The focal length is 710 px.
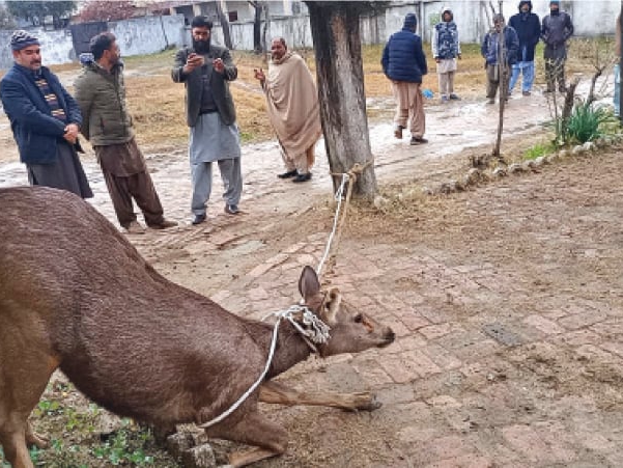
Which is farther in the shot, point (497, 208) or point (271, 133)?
point (271, 133)

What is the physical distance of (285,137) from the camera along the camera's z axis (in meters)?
9.48

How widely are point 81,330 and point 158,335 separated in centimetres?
34

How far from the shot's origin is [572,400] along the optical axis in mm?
3736

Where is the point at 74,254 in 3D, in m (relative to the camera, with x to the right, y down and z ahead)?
(-0.99, 0.09, 2.92)

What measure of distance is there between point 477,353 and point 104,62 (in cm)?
465

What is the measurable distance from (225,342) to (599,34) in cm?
2279

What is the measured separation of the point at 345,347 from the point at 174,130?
11661mm

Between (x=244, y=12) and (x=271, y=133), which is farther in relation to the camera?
(x=244, y=12)

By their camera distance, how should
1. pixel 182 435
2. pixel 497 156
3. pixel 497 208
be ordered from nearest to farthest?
pixel 182 435 → pixel 497 208 → pixel 497 156

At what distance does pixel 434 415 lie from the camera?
3.72m

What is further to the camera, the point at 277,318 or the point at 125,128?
the point at 125,128

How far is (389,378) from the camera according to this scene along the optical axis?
13.5ft

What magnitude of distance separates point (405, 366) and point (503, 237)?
92.0 inches

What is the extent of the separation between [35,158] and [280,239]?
2.35m

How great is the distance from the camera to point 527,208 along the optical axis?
6831mm

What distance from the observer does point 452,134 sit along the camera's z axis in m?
12.0

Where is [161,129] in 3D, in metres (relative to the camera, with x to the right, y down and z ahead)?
(-3.15, -2.20, 14.82)

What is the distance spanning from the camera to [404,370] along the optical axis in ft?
13.7

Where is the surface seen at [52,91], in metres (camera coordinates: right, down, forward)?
(-2.20, -1.21, 5.96)

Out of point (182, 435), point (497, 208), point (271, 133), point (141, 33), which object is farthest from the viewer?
point (141, 33)

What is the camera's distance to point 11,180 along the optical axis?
11037 mm

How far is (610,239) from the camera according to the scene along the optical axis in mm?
5851
